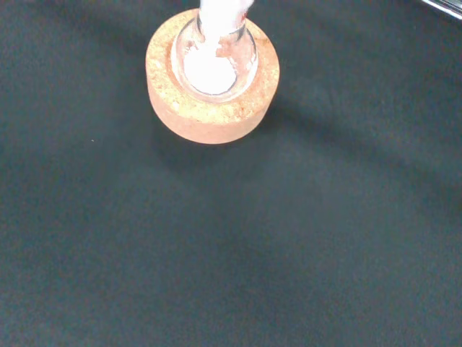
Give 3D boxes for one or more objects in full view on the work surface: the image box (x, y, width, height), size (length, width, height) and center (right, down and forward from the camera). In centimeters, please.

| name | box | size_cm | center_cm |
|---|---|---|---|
| clear glass object | [170, 8, 88, 95] | [4.9, 3.2, 7.5] | [-1.0, -6.0, 24.6] |

